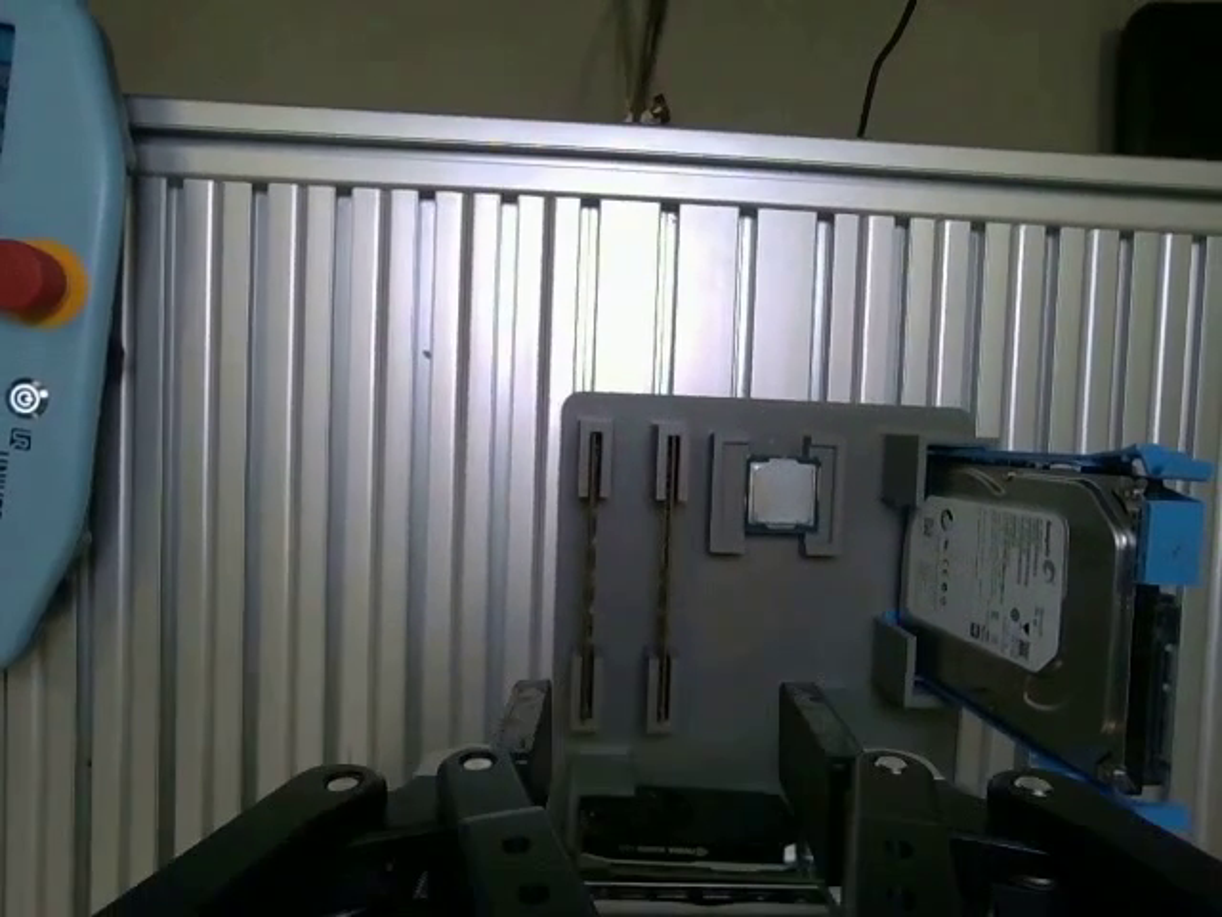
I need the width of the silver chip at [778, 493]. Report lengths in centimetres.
3.3
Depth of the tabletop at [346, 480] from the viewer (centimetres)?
36.7
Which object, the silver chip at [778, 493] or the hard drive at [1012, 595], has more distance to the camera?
silver chip
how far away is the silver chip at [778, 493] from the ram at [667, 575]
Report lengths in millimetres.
66
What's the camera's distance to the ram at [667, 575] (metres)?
0.365
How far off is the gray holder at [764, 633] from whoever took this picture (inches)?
14.7
